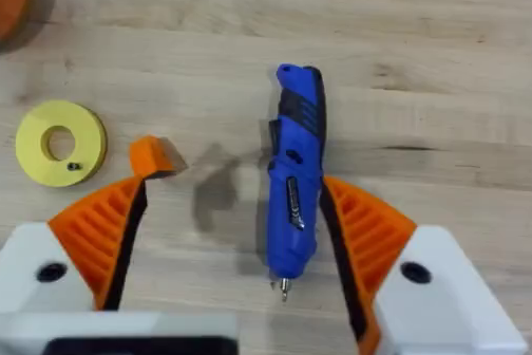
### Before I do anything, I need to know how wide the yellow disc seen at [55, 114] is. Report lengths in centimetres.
about 9.3 centimetres

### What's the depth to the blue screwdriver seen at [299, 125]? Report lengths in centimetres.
about 36.4 centimetres

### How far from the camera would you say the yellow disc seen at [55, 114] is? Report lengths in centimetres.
about 39.5 centimetres

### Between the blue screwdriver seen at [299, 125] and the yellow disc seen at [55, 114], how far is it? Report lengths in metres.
about 0.246 metres

